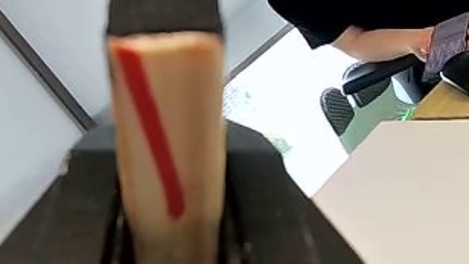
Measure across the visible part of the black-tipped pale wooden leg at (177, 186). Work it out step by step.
Physical span: about 1.4 cm
Endpoints: (120, 188), (223, 186)
Span in pixels = sqrt((223 - 120)^2 + (188 - 186)^2) = 103 px
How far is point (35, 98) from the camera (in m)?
1.392
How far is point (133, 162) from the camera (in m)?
0.060
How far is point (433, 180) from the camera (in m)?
0.498
